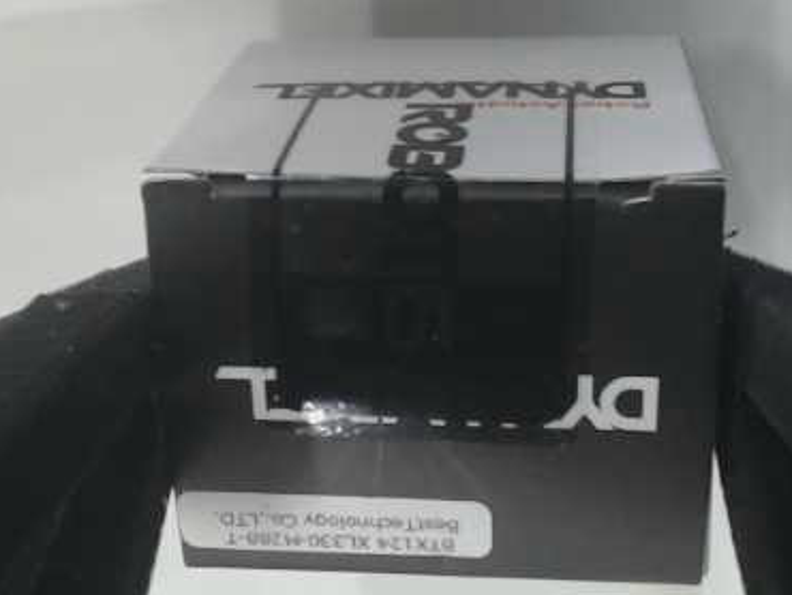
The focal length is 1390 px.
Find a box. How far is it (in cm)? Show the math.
Pixel: (435, 253)
Edges: (159, 310), (718, 310)
Size in pixels = 718 - 159 = 559 px
Real size ≈ 5.6 cm
Depth = focal length · real size / size in pixels = 1390 · 5.6 / 559 = 13.9 cm
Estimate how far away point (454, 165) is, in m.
0.14
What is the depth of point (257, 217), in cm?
13.8
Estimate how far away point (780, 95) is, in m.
0.18
